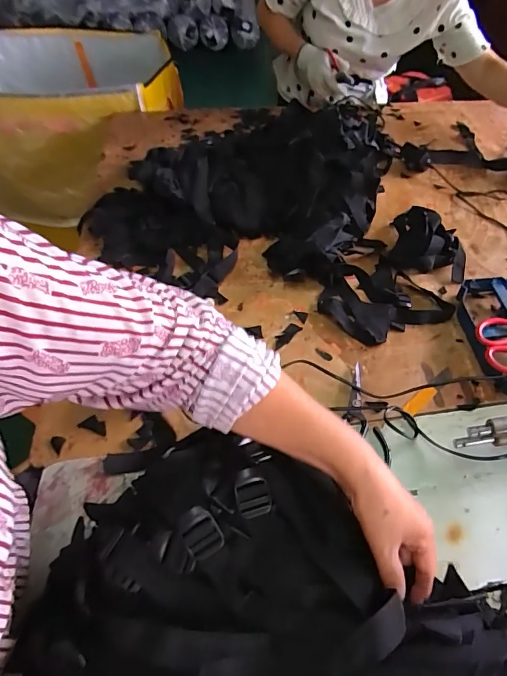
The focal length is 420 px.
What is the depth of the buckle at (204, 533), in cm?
35.5
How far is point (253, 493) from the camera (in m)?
0.38
